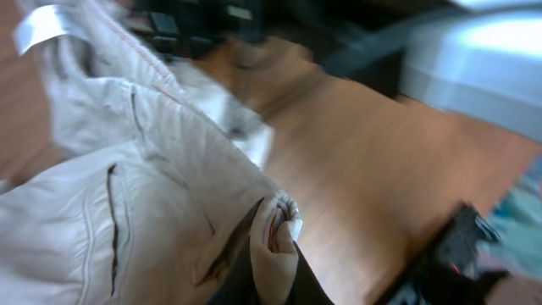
- pixel (x=500, y=158) z distance from camera: 20.4 inches
- distance from camera to pixel (x=301, y=65): 16.3 inches
- pixel (x=329, y=102) z-depth: 16.7 inches
- pixel (x=329, y=102)–pixel (x=472, y=251) distance: 14.0 inches
- distance from pixel (x=301, y=65) to pixel (x=500, y=158): 16.8 inches
- dist pixel (x=53, y=152) to pixel (x=149, y=229): 5.8 inches
- depth margin pixel (x=434, y=185) over pixel (x=149, y=229): 5.3 inches
